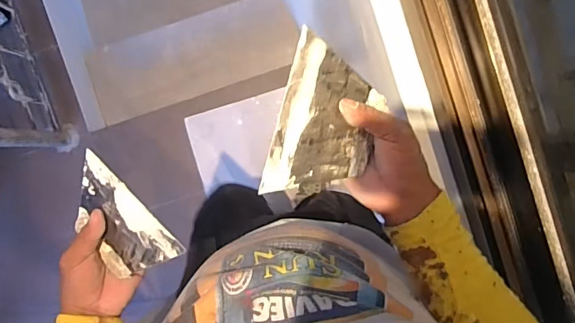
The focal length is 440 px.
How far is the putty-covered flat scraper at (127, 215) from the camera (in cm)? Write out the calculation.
Edge pixels: (84, 150), (183, 253)
Actual size ≈ 15.6 cm
Size in pixels = √((183 − 84)² + (253 − 150)²) = 143 px
Depth = focal length × actual size ÷ size in pixels = 440 × 15.6 ÷ 143 = 48.0 cm
